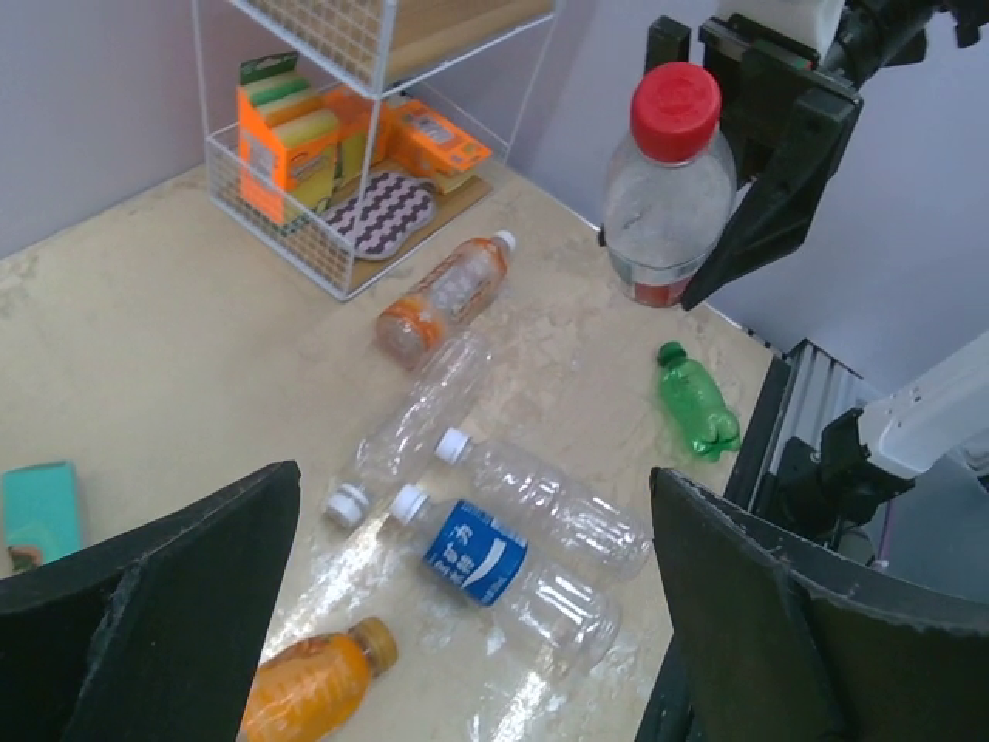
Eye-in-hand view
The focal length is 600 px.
1. So which is further, the green bottle located at 691,398 or the teal box?
The green bottle
2. what depth is the orange bottle located at 461,285 at
(Unit: cm)
63.3 cm
3. How broad is the green bottle located at 691,398 in cm?
5.6 cm
4. What gripper opening do I need for the orange bottle located at 461,285 in cm?
6.6 cm
